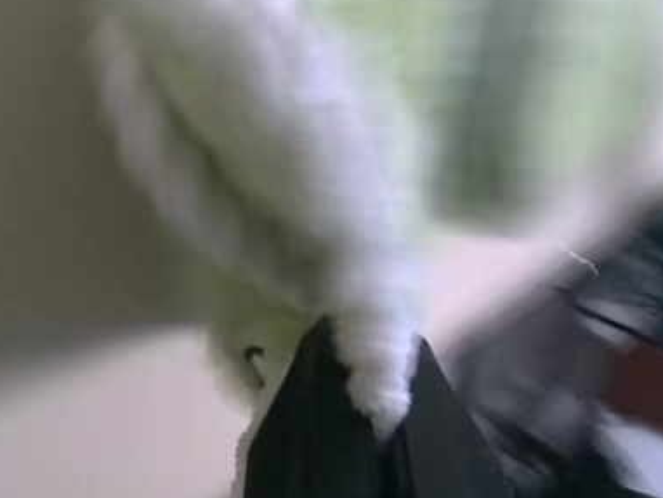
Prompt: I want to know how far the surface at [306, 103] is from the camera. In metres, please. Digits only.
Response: 0.101

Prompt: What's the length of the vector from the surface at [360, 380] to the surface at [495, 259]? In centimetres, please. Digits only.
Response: 24.8

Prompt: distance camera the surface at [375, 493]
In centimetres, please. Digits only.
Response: 7.9

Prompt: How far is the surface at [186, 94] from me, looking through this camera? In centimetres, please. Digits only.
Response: 11.0

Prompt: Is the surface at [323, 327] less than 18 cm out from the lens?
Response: Yes.

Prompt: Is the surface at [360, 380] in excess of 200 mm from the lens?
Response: No.

